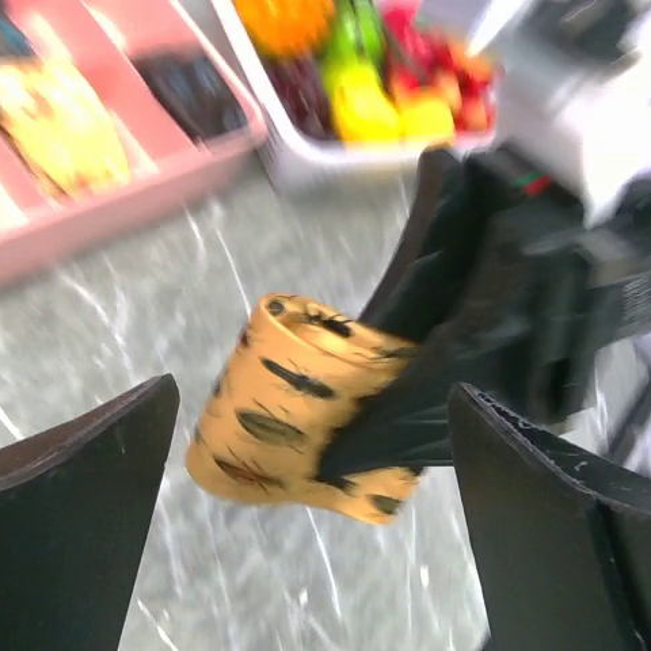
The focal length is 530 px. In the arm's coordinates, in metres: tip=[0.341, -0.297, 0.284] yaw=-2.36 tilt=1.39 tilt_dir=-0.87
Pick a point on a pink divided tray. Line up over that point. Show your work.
Pink divided tray: pixel (6, 229)
Going straight down, the gripper lands at: (255, 437)
Error right in the picture ≈ -0.125 m
Error up in the picture ≈ 0.138 m
Picture right, in the arm's axes = (cos(yaw), sin(yaw)) = (cos(-2.36), sin(-2.36)) = (-0.710, -0.704)
Picture up, in the arm's axes = (-sin(yaw), cos(yaw)) = (0.704, -0.710)
Move = error right * picture right + error up * picture up = -0.125 * (-0.710, -0.704) + 0.138 * (0.704, -0.710) = (0.186, -0.010) m
Goal = tip + move = (0.341, -0.297) + (0.186, -0.010) = (0.527, -0.307) m
Distance to move = sqrt(0.186^2 + (-0.010)^2) = 0.186 m
Lined up already (within 0.02 m)? 0.186 >= 0.02, so no
